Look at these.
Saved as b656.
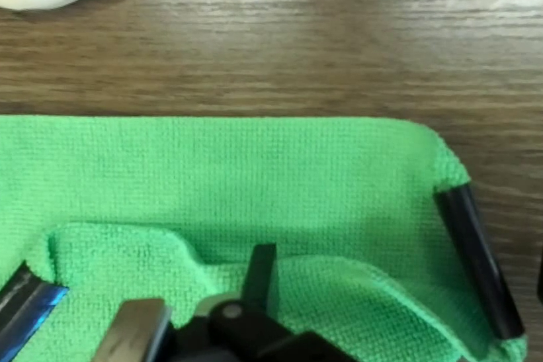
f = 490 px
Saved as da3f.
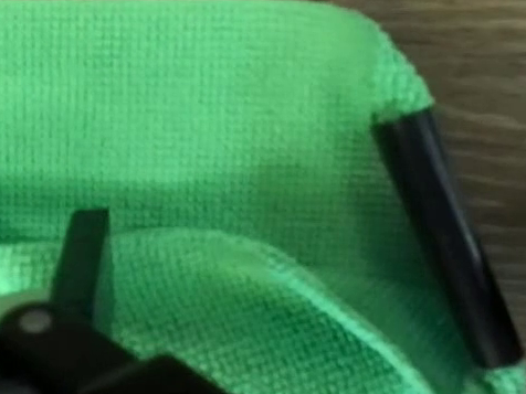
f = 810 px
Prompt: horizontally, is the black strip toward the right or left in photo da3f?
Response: right

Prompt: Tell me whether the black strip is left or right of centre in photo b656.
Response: right

